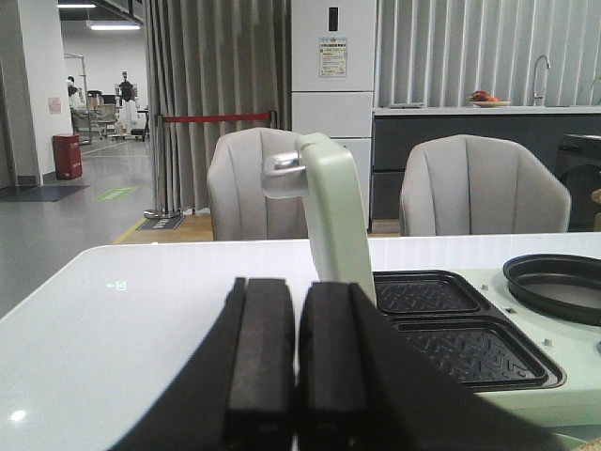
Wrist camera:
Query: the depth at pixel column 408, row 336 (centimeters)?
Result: 45.0 centimeters
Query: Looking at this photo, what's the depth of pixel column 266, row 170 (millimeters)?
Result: 395 millimeters
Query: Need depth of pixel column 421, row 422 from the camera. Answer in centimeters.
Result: 6.5 centimeters
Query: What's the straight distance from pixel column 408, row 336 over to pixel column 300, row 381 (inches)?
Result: 15.4 inches
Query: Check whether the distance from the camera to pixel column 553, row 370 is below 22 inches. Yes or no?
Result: Yes
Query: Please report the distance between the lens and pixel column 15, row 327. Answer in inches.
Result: 22.9 inches
